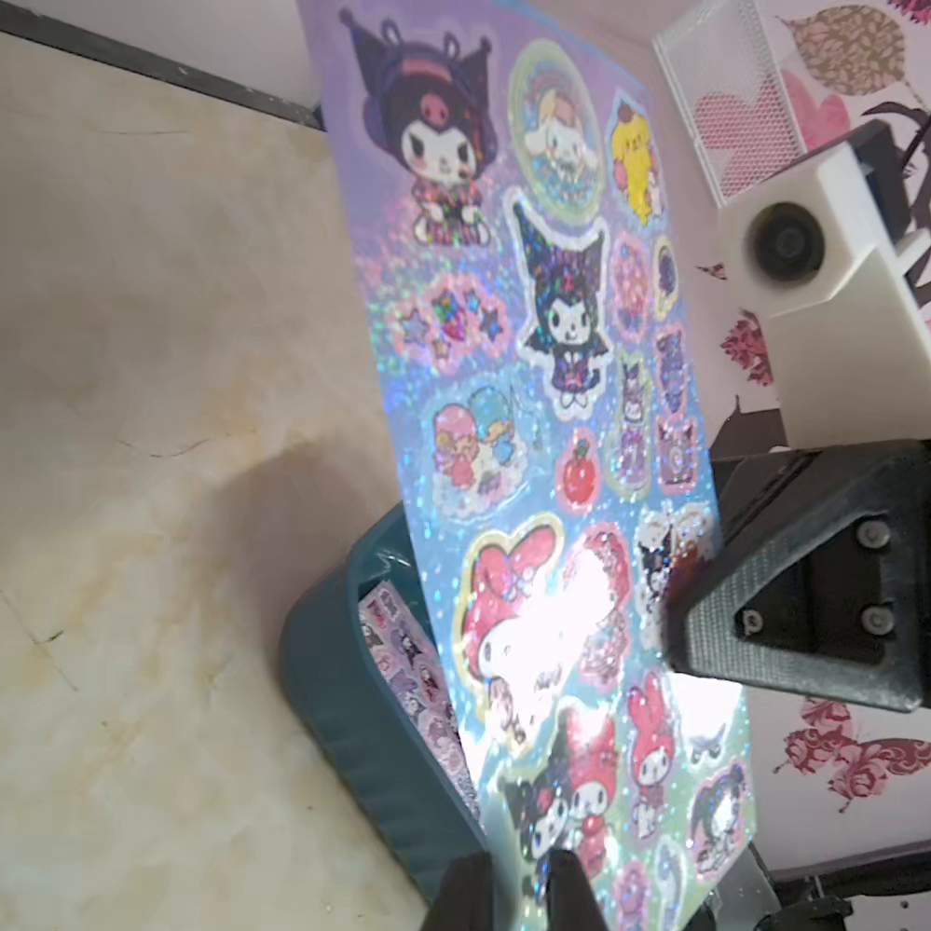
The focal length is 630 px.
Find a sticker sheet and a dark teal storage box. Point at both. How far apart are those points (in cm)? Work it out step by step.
Sticker sheet: pixel (496, 142), depth: about 9.7 cm
Dark teal storage box: pixel (341, 696), depth: about 27.8 cm
Difference in the image plane: about 14.3 cm
Depth difference = 27.8 - 9.7 = 18.1 cm
Straight-line distance = sqrt(difference in the image plane^2 + depth difference^2) = sqrt(14.3^2 + 18.1^2) = 23.1 cm
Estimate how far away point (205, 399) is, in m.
0.334
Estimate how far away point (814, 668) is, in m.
0.152
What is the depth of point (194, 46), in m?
0.461
